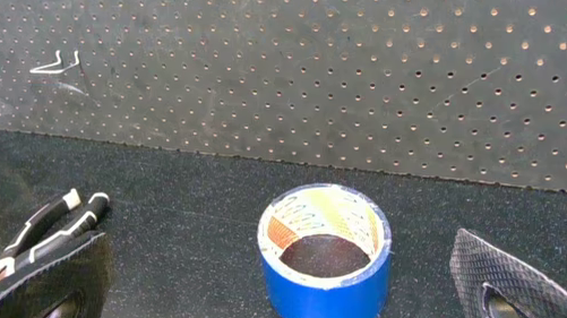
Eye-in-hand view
Q1. Distance from the end of the fingers to the tape roll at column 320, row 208, please.
A1. About 19.8 centimetres

Q2. Robot self-check: advance 16 centimetres in gripper direction; still short of the pegboard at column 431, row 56?
A2. Yes

Q3. Relative to my gripper, is the pegboard on the left or the right?
A3. Right

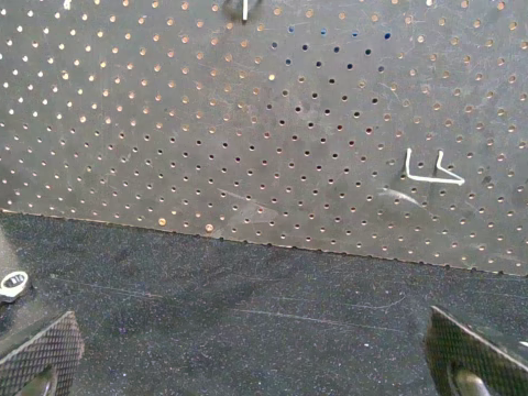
Q4. Distance from the end of the fingers to the wrench, please.
A4. About 30.6 centimetres

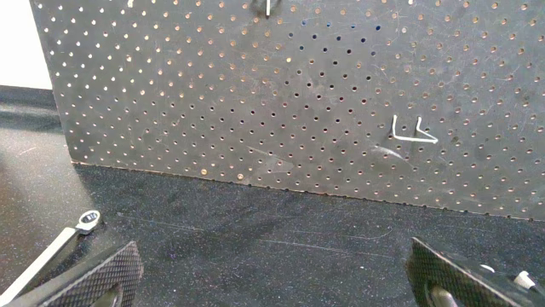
Q5. Distance from the end of the fingers to the silver wrench, please.
A5. About 30.5 centimetres

